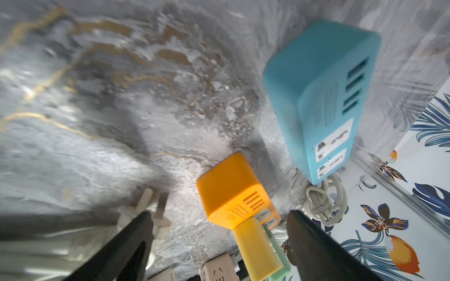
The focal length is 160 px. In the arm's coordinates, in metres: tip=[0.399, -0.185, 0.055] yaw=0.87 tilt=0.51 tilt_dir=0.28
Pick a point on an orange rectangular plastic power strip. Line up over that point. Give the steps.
Orange rectangular plastic power strip: pixel (226, 185)
Spot straight below the gripper: (198, 164)
Gap right in the image ≈ 0.016 m
Gap up in the image ≈ -0.011 m
Image right, in the arm's axes = (cos(yaw), sin(yaw)) = (cos(0.87), sin(0.87)) = (0.645, 0.764)
Image up, in the arm's axes = (-sin(yaw), cos(yaw)) = (-0.764, 0.645)
Move = gap right * image right + gap up * image up = 0.016 * (0.645, 0.764) + (-0.011) * (-0.764, 0.645) = (0.019, 0.005) m
New position = tip + move = (0.399, -0.185) + (0.019, 0.005) = (0.418, -0.180) m
Length of the move = sqrt(0.019^2 + 0.005^2) = 0.01965 m
Lined up to begin with (within 0.02 m)? 0.01965 < 0.02, so yes
